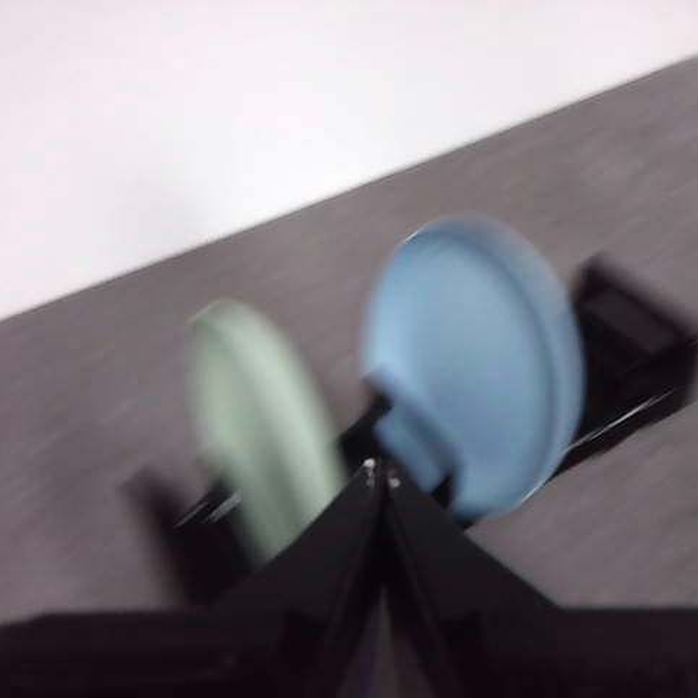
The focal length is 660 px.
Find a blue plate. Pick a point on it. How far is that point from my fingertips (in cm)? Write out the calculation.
Where the fingertips would meet: pixel (381, 483), depth ≈ 13.3 cm
Blue plate: pixel (473, 345), depth ≈ 46.6 cm
Forward = object depth − fingertip depth = 46.6 − 13.3 = 33.3 cm
Right of the fingertips ≈ 6.5 cm
Down from the fingertips ≈ -3.0 cm
Total distance = √(forward² + right² + down²) = √(33.3² + 6.5² + (-3.0)²) = 34.1 cm
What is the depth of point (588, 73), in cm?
92.3
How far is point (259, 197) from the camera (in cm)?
77.6
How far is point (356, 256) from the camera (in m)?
0.722
